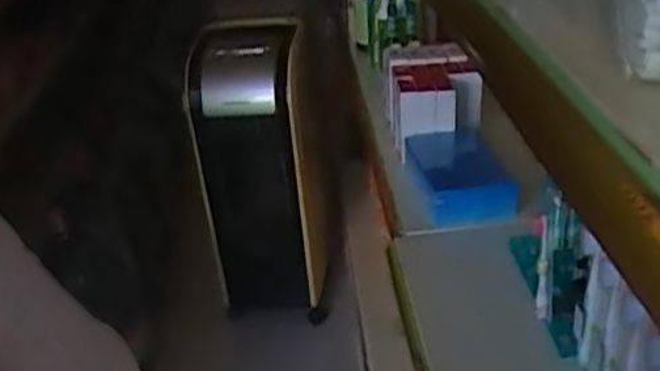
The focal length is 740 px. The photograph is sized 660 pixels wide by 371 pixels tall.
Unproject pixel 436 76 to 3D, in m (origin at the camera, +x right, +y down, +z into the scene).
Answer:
(0.183, -0.186, 1.274)

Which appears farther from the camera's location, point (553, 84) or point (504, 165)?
point (504, 165)

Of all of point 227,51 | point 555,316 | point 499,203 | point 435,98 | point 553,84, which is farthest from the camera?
point 227,51

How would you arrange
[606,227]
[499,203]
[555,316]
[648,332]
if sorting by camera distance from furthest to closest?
[499,203] > [555,316] > [648,332] > [606,227]

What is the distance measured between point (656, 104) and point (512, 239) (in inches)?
27.97

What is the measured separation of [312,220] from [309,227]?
2.6 cm

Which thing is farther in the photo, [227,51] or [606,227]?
[227,51]

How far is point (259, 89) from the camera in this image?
180.0 centimetres

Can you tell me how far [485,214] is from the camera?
107.7 centimetres

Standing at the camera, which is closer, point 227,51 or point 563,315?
point 563,315

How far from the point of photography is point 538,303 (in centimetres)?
89.3

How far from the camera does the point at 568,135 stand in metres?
0.325

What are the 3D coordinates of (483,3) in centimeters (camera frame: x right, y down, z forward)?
(9.7, -11.5, 47.1)

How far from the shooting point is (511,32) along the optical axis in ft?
1.416

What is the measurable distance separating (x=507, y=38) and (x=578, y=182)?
0.125m

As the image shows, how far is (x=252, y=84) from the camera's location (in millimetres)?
1800

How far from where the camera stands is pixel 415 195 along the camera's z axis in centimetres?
129.8

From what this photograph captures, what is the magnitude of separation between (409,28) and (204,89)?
0.561m

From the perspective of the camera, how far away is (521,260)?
1058mm

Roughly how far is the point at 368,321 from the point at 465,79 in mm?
920

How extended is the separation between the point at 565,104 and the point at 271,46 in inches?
61.93

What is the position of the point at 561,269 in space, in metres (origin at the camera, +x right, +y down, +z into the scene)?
(0.317, 0.115, 1.017)

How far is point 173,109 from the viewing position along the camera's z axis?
8.891 ft
